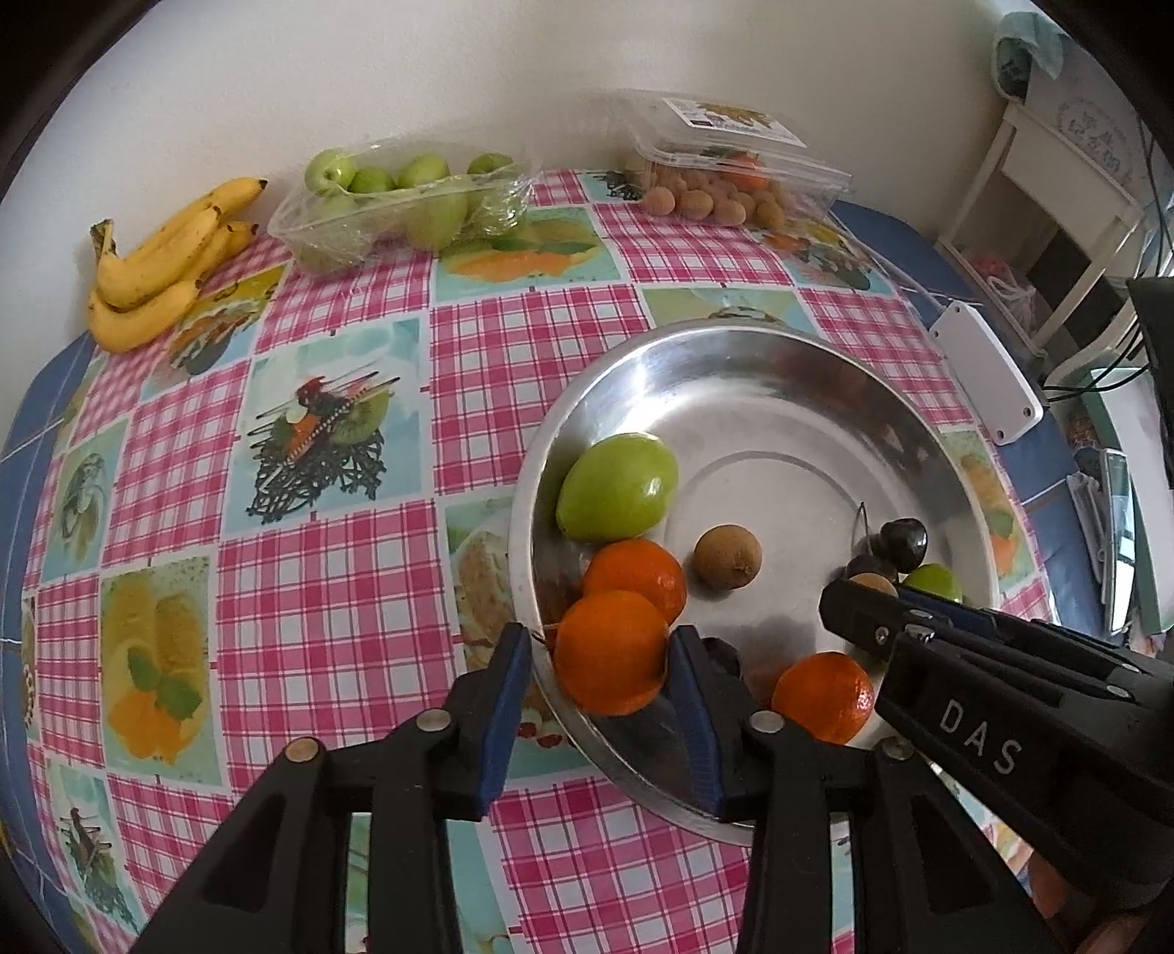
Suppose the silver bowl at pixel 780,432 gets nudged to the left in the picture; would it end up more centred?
Yes
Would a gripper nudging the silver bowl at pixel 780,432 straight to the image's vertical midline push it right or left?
Left
